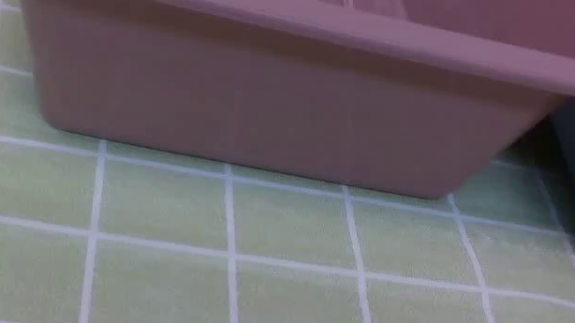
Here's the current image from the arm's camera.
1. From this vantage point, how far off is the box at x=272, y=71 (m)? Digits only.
0.278
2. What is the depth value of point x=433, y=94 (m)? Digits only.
0.286
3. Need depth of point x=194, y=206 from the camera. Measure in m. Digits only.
0.306
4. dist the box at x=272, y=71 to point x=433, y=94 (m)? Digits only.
0.054
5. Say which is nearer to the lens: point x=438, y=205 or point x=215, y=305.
point x=215, y=305
